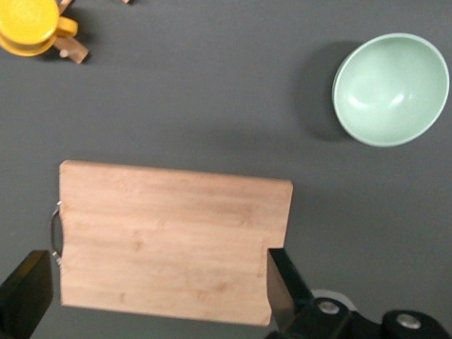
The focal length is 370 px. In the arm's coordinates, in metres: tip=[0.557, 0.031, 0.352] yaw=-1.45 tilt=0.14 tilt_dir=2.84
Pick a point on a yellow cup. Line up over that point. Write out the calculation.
Yellow cup: at (25, 20)
Going straight down, the gripper lands at: (191, 122)
Error right in the image ≈ -0.168 m
Error up in the image ≈ 0.132 m
Image right, in the arm's axes = (cos(yaw), sin(yaw)) = (cos(-1.45), sin(-1.45)) = (0.121, -0.993)
Image up, in the arm's axes = (-sin(yaw), cos(yaw)) = (0.993, 0.121)
Move = error right × image right + error up × image up = -0.168 × (0.121, -0.993) + 0.132 × (0.993, 0.121) = (0.111, 0.183) m
Target = tip + move = (0.557, 0.031) + (0.111, 0.183) = (0.668, 0.214) m
Length of the move = √(0.111² + 0.183²) = 0.214 m
Lined up already (within 0.02 m)? 0.214 ≥ 0.02, so no
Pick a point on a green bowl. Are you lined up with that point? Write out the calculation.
Green bowl: at (391, 86)
Going straight down, the gripper lands at: (191, 122)
Error right in the image ≈ 0.262 m
Error up in the image ≈ 0.049 m
Image right, in the arm's axes = (cos(yaw), sin(yaw)) = (cos(-1.45), sin(-1.45)) = (0.121, -0.993)
Image up, in the arm's axes = (-sin(yaw), cos(yaw)) = (0.993, 0.121)
Move = error right × image right + error up × image up = 0.262 × (0.121, -0.993) + 0.049 × (0.993, 0.121) = (0.080, -0.254) m
Target = tip + move = (0.557, 0.031) + (0.080, -0.254) = (0.637, -0.223) m
Length of the move = √(0.080² + (-0.254)²) = 0.266 m
Lined up (within 0.02 m)? 0.266 ≥ 0.02, so no
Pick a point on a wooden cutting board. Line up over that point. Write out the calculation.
Wooden cutting board: at (167, 243)
Going straight down, the gripper lands at: (191, 122)
Error right in the image ≈ -0.038 m
Error up in the image ≈ -0.182 m
Image right, in the arm's axes = (cos(yaw), sin(yaw)) = (cos(-1.45), sin(-1.45)) = (0.121, -0.993)
Image up, in the arm's axes = (-sin(yaw), cos(yaw)) = (0.993, 0.121)
Move = error right × image right + error up × image up = -0.038 × (0.121, -0.993) + (-0.182) × (0.993, 0.121) = (-0.185, 0.016) m
Target = tip + move = (0.557, 0.031) + (-0.185, 0.016) = (0.372, 0.047) m
Length of the move = √((-0.185)² + 0.016²) = 0.186 m
Lined up already (within 0.02 m)? 0.186 ≥ 0.02, so no
